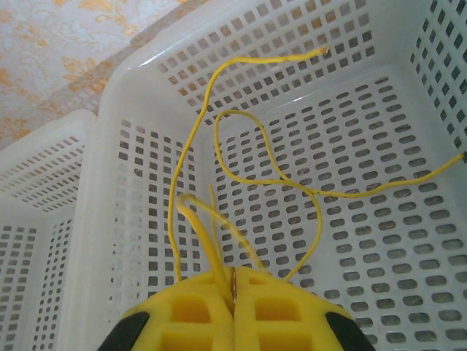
[request] How far does the white basket at column 363, row 115 lie from the point of view of this shot? I need it in cm.
[reply] 22.8 centimetres
[request] The white basket at column 363, row 115 is the target. How far do I shift sideways and vertically to align? I need it in cm.
[reply] 10.2 centimetres to the right / 1.5 centimetres up
